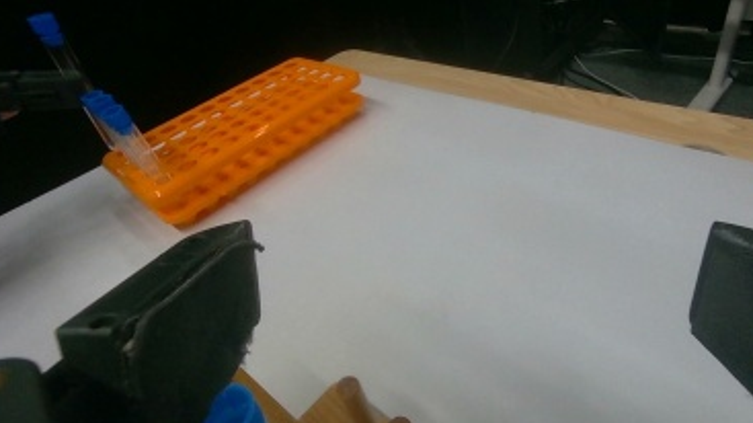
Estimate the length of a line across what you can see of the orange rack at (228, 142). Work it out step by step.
Real span: about 24.1 cm
Edge pixels: (136, 196), (358, 74)
Span in pixels = sqrt((358 - 136)^2 + (196 - 74)^2) = 253 px
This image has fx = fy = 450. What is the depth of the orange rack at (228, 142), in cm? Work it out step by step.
Distance from the camera = focal length * real span / span in pixels = 450 * 24.1 / 253 = 42.9 cm
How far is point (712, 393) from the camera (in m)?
0.223
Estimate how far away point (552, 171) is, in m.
0.376
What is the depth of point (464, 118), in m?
0.465
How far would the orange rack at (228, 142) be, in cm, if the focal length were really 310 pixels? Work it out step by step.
Distance from the camera = focal length * real span / span in pixels = 310 * 24.1 / 253 = 29.5 cm
